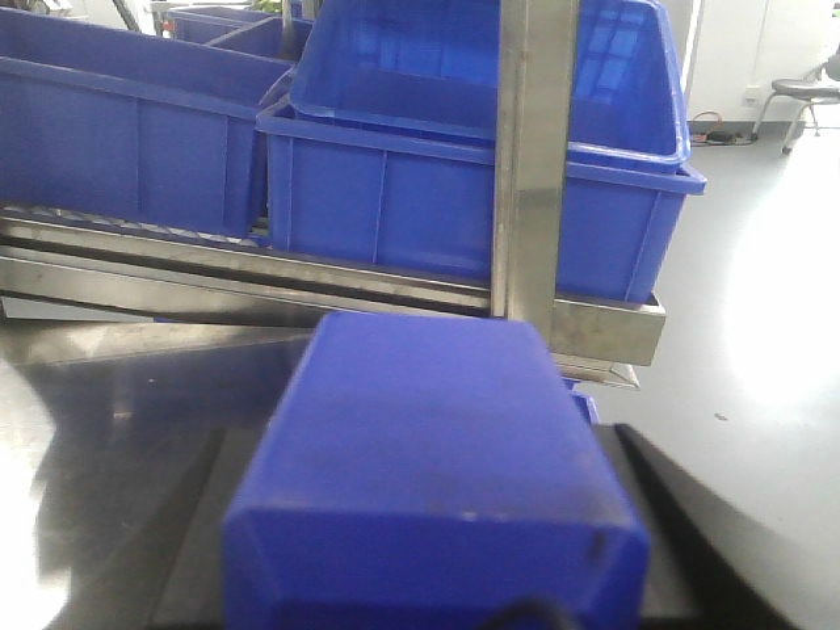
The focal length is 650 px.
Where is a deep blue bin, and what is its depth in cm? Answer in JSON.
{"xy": [429, 484], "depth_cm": 7.3}
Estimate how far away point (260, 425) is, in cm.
52.8
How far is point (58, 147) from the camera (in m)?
0.748
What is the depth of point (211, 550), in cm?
8.2
